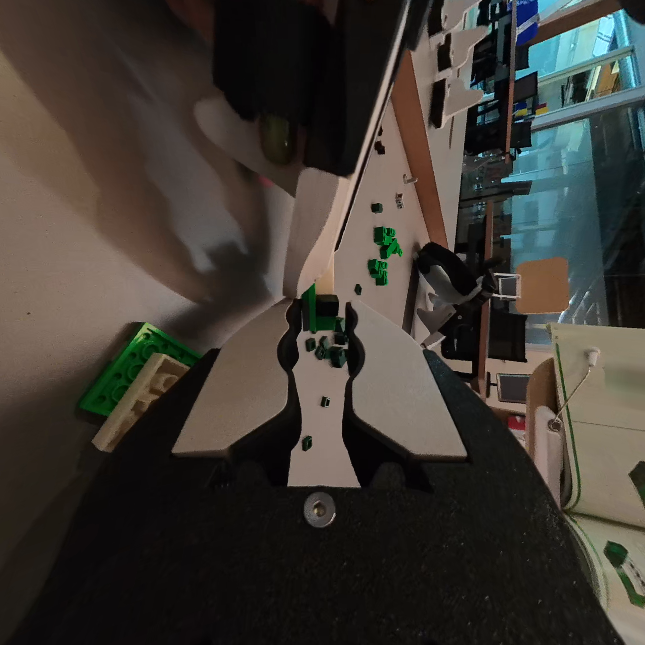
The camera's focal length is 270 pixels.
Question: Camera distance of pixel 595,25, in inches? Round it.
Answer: Depth: 166 in.

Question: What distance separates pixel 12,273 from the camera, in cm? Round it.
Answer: The camera is 7 cm from pixel 12,273.

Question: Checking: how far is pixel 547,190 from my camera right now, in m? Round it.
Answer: It's 4.02 m away.

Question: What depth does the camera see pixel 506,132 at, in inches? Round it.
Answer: Its depth is about 97 in.

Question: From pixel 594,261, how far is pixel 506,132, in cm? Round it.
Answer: Around 222 cm, point to point.

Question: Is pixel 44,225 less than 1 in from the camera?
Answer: no

